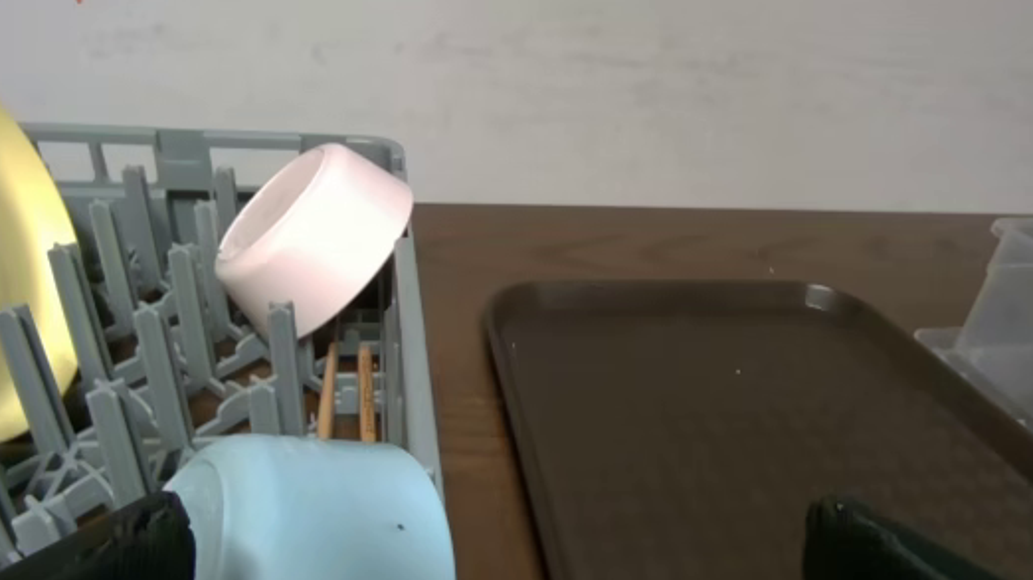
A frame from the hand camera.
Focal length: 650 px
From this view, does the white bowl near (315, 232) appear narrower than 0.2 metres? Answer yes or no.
Yes.
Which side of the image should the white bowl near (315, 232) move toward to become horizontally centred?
Right.
